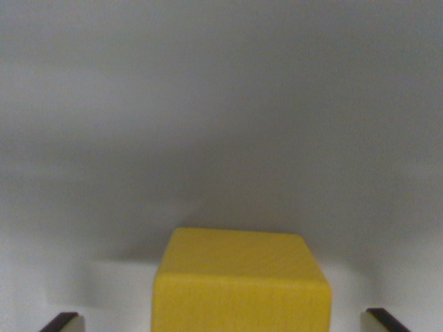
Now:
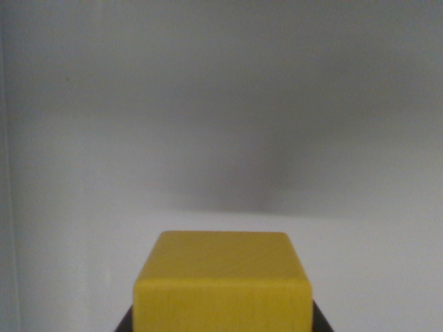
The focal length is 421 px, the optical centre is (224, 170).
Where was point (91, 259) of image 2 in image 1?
[20, 274]
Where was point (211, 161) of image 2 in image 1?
[196, 132]
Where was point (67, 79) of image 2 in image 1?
out of view
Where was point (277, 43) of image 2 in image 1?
out of view
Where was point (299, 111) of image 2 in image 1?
[327, 57]
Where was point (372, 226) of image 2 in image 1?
[432, 230]
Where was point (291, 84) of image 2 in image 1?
[316, 15]
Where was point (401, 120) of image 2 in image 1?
out of view
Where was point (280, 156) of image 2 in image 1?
[298, 126]
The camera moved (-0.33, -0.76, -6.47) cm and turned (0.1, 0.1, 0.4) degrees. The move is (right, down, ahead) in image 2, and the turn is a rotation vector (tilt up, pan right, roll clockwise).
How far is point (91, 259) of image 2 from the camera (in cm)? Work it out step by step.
In image 1: (20, 274)
Lens distortion: small
Corrected for the turn = (20, 274) rotated by (-0.1, -0.1, -0.4) degrees = (20, 276)
Disparity in x = 20 - 91 = -71 px
Pixels from centre = 20 - 224 = -204 px
Depth = (focal length · move right - pixels from centre · move ahead) / disparity = (421 · (-0.33) - (-204) · (-6.47)) / (-71) = (-138.93 - 1319.88) / (-71) = -1458.81 / (-71) = 20.5 cm
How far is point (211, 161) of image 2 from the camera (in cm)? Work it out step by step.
In image 1: (196, 132)
Lens distortion: small
Corrected for the turn = (196, 132) rotated by (-0.1, -0.1, -0.4) degrees = (195, 133)
Disparity in y = 133 - 161 = -28 px
Pixels from centre = 133 - 170 = -37 px
Depth = (focal length · move down - pixels from centre · move ahead) / disparity = (421 · (-0.76) - (-37) · (-6.47)) / (-28) = (-319.96 - 239.39) / (-28) = -559.35 / (-28) = 20.0 cm
